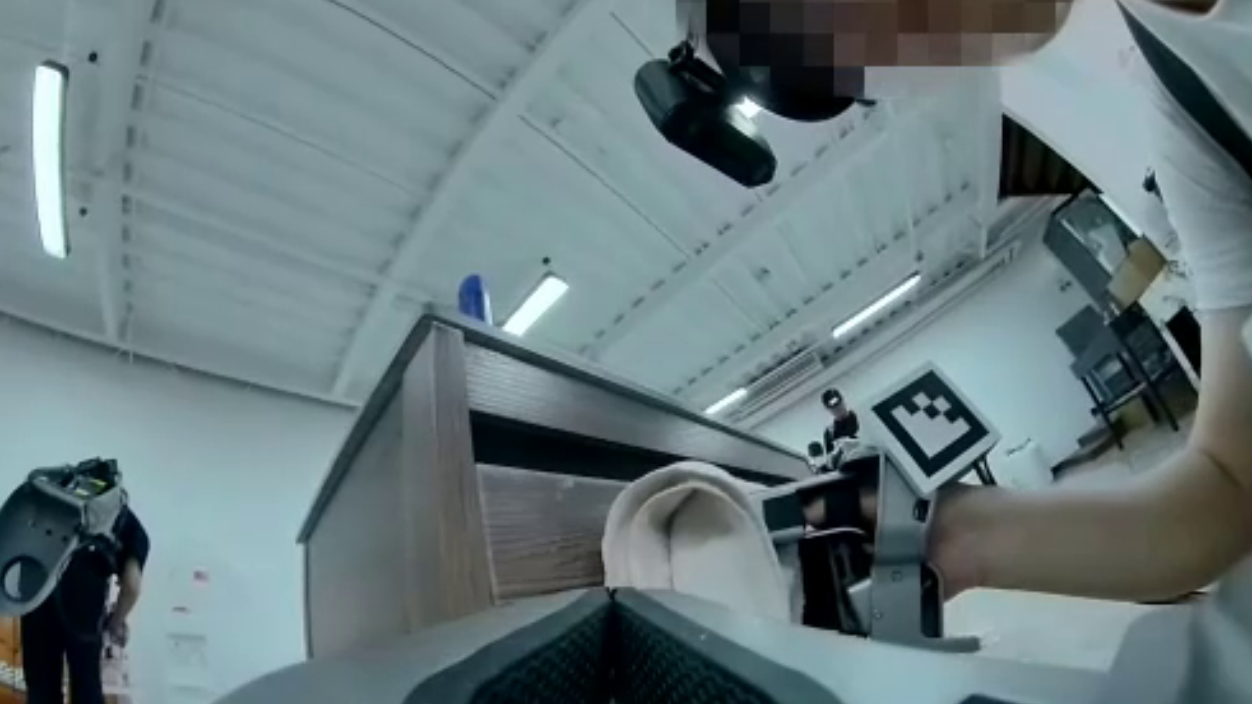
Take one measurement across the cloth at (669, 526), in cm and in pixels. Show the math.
Real size ≈ 9.2 cm
Endpoints: (607, 513), (774, 548)
Apparent size = √((774 − 607)² + (548 − 513)²) = 171 px
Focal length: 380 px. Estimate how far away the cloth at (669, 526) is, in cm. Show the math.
Depth = focal length × real size ÷ apparent size = 380 × 9.2 ÷ 171 = 20.4 cm
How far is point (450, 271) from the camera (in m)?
2.66
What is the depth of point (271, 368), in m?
2.75
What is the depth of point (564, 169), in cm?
224.2
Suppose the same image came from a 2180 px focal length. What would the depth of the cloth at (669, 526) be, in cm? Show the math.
Depth = focal length × real size ÷ apparent size = 2180 × 9.2 ÷ 171 = 117.3 cm
